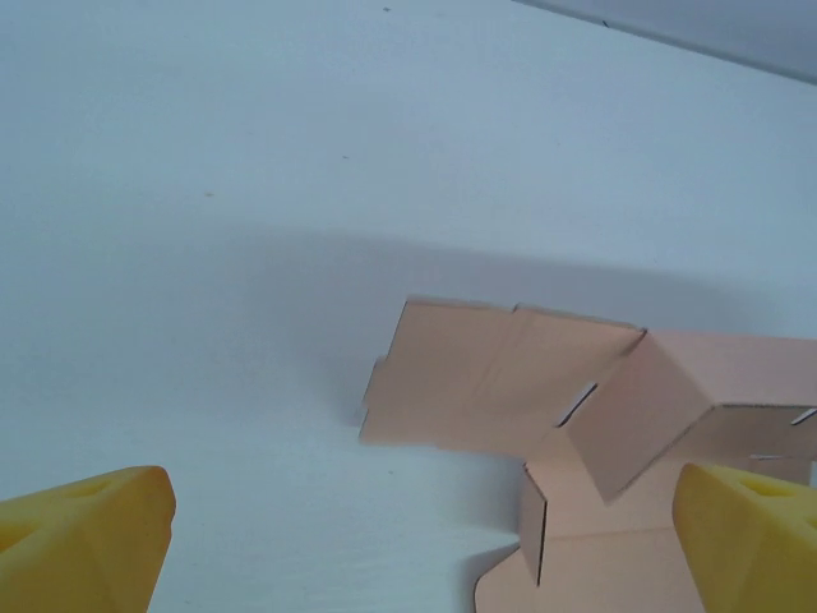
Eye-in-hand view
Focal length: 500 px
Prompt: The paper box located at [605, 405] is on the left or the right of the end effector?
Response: right

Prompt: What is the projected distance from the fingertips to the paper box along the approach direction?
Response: 3.9 in

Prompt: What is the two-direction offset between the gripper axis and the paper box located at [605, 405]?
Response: 3.1 in right; 2.2 in down

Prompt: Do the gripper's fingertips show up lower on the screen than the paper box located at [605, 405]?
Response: yes

